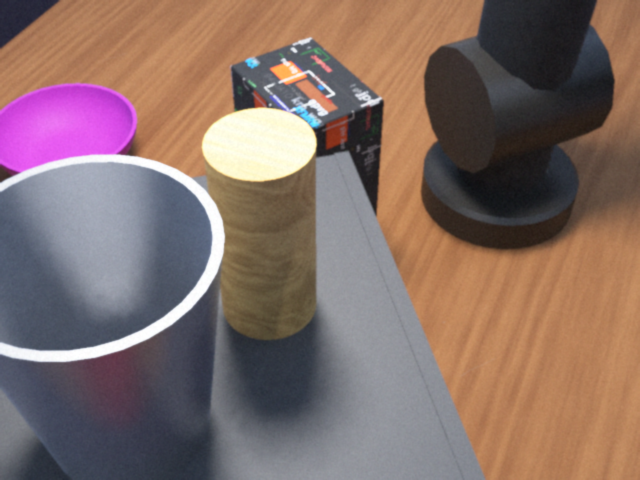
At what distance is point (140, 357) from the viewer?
237mm

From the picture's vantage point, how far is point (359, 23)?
940 mm

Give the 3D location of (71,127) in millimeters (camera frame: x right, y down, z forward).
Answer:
(-229, -104, 805)

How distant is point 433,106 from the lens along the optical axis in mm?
682

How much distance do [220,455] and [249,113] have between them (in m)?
0.123

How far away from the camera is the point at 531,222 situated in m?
0.681

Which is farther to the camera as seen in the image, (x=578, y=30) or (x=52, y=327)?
(x=578, y=30)

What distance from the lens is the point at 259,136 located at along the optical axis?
0.304 meters

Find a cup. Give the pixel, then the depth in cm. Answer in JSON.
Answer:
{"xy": [104, 286], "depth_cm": 31.4}

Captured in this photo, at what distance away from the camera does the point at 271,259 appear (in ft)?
1.035

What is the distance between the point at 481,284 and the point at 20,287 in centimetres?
44.8

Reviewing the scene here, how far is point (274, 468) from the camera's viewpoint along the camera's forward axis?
30.9 centimetres

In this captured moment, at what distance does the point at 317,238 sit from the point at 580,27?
30.2 centimetres

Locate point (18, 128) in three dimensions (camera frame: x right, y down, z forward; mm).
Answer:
(-272, -100, 785)

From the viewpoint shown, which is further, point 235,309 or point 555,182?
point 555,182

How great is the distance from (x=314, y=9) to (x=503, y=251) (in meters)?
0.399

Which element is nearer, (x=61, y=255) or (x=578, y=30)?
(x=61, y=255)

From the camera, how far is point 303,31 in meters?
0.929
